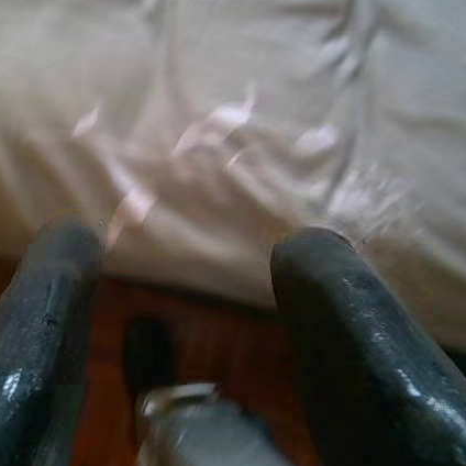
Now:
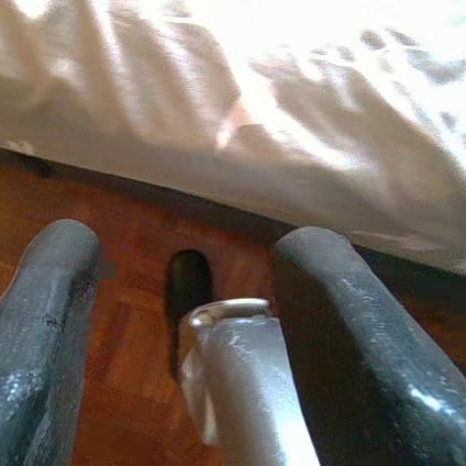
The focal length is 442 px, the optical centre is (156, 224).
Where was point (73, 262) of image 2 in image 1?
on the gripper
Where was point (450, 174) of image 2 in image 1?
hidden
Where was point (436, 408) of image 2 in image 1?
on the gripper
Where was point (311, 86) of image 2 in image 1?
[186, 190]
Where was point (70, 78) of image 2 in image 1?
out of view
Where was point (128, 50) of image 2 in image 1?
[16, 167]
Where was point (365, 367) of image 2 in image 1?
on the gripper
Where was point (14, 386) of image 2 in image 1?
on the gripper
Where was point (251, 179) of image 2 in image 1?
[149, 273]
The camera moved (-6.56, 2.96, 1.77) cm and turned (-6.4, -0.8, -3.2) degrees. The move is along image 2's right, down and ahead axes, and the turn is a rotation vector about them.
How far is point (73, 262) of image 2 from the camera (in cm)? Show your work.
Match in image 1: it moves with the camera, so can't triangulate
Depth by eye ≈ 8.2 cm
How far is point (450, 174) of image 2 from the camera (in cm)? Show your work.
Match in image 1: hidden, so can't triangulate
Depth by eye ≈ 26.5 cm
